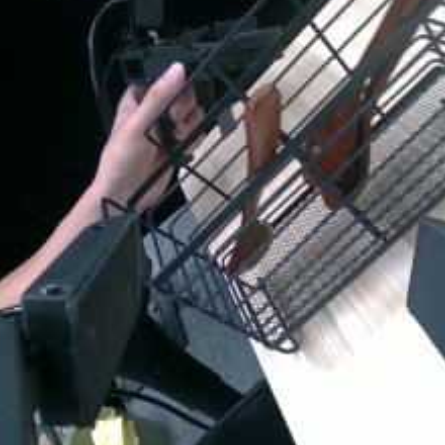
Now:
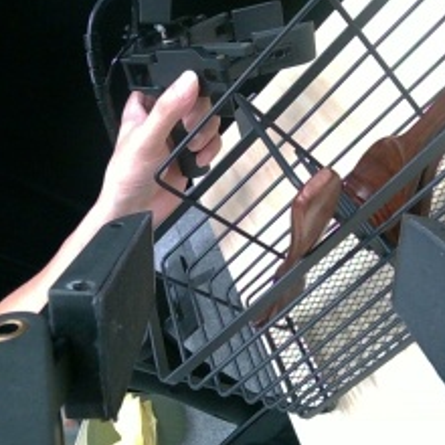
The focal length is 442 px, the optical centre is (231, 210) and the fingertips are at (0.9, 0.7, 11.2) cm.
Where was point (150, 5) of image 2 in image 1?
[145, 11]
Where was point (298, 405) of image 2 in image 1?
[265, 339]
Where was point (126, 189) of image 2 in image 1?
[120, 167]
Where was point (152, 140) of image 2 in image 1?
[143, 123]
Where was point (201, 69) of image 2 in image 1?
[187, 61]
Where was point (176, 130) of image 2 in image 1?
[163, 118]
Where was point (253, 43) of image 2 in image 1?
[231, 41]
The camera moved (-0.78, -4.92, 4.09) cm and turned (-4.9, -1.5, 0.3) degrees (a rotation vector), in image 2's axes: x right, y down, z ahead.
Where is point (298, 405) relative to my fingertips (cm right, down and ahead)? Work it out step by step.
Same point in image 1: (265, 339)
Lens distortion: small
Without the rotation = (265, 339) rotated by (4.9, 1.5, -0.3) degrees = (276, 299)
Disparity in y = 299 - 405 = -106 px
Pixels from centre = 299 - 210 = 89 px
Depth = (focal length * move down - pixels from centre * move ahead) / disparity = (442 * (-4.92) - 89 * 4.09) / (-106) = (-2174.64 - 364.01) / (-106) = -2538.65 / (-106) = 23.9 cm
Right of the camera: about 3.6 cm
Down from the camera: about 10.7 cm
From the fingertips = (right, down, depth) - fingertips = (3.6, 10.7, 23.9) - (0.9, 0.7, 11.2) = (2.7, 10.0, 12.7) cm
Would closing now pinch that exact spot? no
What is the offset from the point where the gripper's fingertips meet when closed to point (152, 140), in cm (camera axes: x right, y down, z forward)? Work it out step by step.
Same point in image 1: (143, 123)
Lens distortion: small
Without the rotation = (143, 123) rotated by (4.9, 1.5, -0.3) degrees = (153, 84)
Disparity in y = 84 - 140 = -56 px
Pixels from centre = 84 - 210 = -126 px
Depth = (focal length * move down - pixels from centre * move ahead) / disparity = (442 * (-4.92) - (-126) * 4.09) / (-56) = (-2174.64 - (-515.34)) / (-56) = -1659.3 / (-56) = 29.6 cm
Right of the camera = (x - centre x) * depth / focal length = (152 - 231) * 29.6 / 442 = -5.3 cm
Down from the camera = (y - centre y) * depth / focal length = (140 - 210) * 29.6 / 442 = -4.7 cm
From the fingertips = (right, down, depth) - fingertips = (-5.3, -4.7, 29.6) - (0.9, 0.7, 11.2) = (-6.2, -5.4, 18.4) cm
Would closing now pinch that exact spot? no
